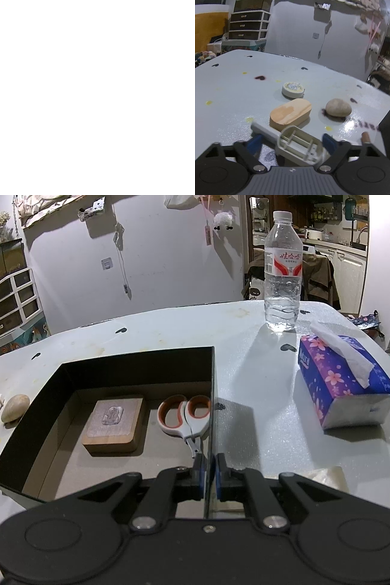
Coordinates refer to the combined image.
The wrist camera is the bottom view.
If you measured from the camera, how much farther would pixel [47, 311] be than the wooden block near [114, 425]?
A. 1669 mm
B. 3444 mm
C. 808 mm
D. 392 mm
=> C
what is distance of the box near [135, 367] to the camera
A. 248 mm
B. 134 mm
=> A
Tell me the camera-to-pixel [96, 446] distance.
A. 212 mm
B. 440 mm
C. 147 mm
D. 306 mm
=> A
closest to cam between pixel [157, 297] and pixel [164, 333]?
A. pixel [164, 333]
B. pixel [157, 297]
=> A
